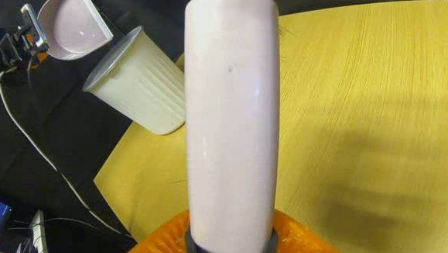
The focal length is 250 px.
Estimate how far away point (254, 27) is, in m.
0.086
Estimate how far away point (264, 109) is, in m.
0.088
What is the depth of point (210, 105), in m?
0.088
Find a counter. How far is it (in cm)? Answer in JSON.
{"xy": [422, 130], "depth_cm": 24.6}
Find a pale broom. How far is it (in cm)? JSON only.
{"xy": [232, 130], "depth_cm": 8.7}
